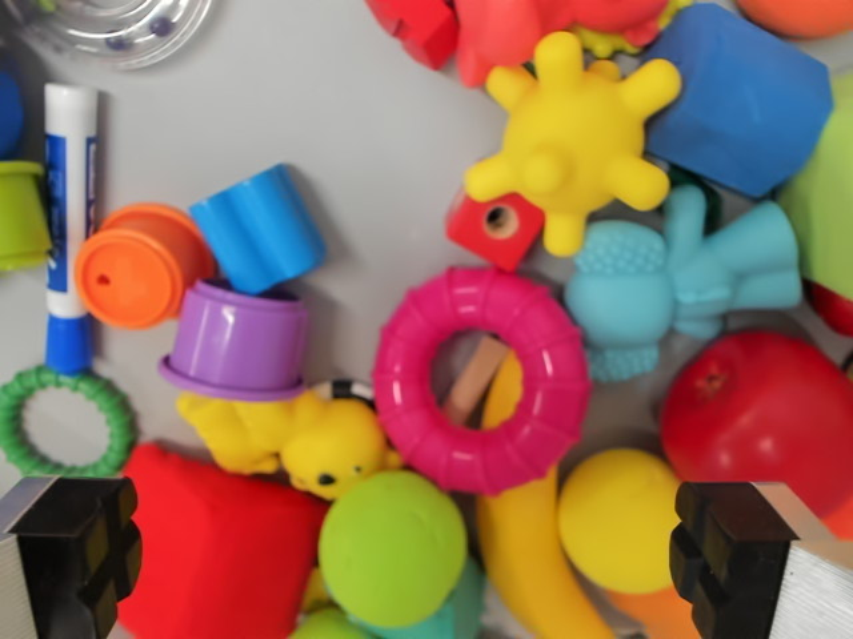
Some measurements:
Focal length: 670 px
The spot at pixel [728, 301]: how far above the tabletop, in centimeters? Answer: 3.8 cm
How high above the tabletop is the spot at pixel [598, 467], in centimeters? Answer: 2.9 cm
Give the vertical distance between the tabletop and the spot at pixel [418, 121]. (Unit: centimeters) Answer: 0.0 cm
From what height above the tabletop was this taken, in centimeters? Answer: 29.2 cm
